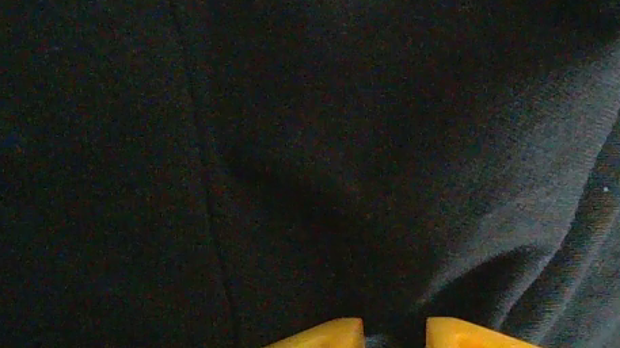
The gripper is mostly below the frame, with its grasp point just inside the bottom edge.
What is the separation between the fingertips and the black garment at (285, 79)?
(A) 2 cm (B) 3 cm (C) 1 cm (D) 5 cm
(D)
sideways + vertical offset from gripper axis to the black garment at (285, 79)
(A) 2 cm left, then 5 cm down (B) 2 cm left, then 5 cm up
(B)
